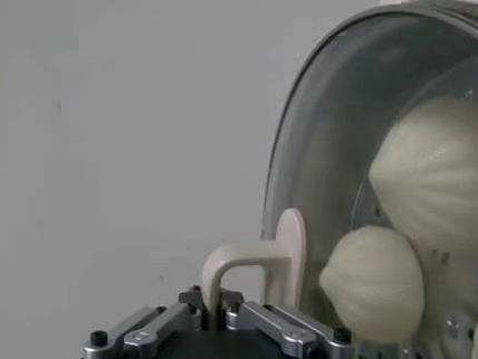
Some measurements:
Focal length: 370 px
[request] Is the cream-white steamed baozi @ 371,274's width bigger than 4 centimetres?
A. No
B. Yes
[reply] B
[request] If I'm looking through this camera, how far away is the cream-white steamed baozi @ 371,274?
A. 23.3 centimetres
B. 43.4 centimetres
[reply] A
